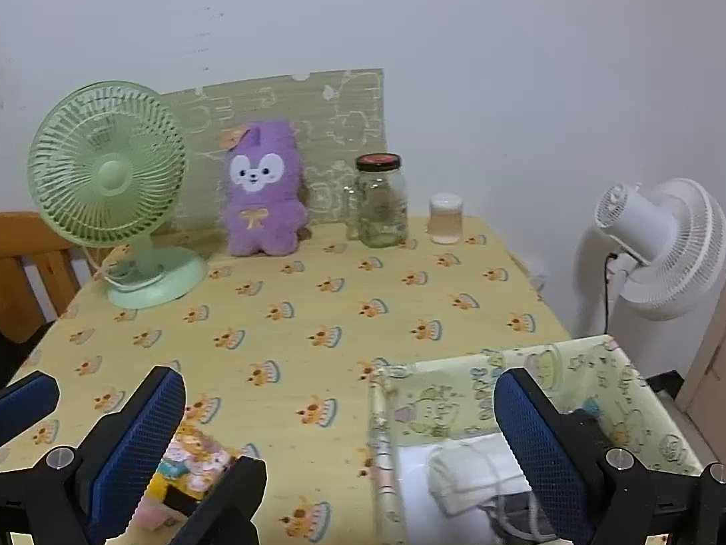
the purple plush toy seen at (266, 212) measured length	22.5 centimeters
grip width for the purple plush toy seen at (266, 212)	11.6 centimeters
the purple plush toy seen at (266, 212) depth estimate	64.2 centimeters
